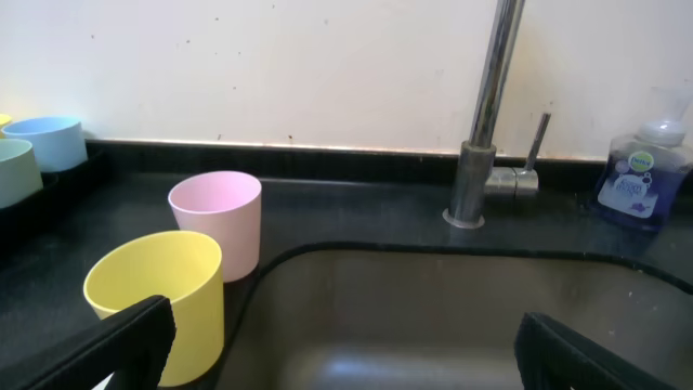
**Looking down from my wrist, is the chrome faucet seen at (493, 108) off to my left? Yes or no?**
No

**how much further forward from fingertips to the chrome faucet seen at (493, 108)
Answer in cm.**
28.7 cm

